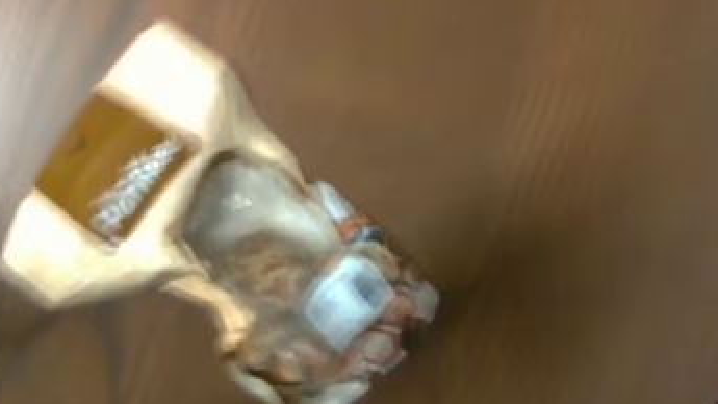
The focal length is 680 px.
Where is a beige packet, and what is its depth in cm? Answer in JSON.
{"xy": [169, 207], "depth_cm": 32.8}
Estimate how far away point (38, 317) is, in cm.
36.4
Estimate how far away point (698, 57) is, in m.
0.44
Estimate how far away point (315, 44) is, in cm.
38.5
